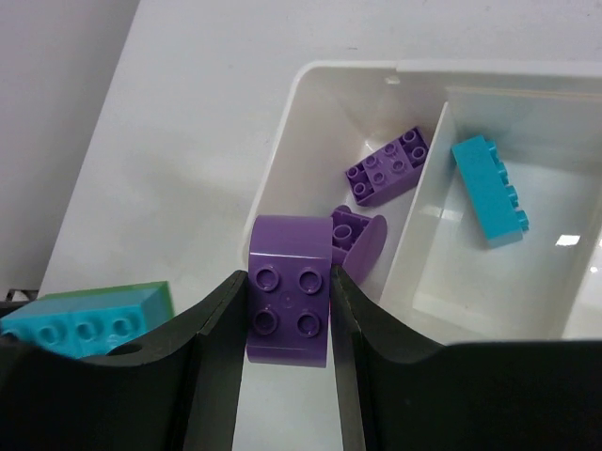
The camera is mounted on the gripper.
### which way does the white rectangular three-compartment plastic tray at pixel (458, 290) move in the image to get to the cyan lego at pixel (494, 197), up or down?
up

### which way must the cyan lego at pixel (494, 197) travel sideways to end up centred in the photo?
left

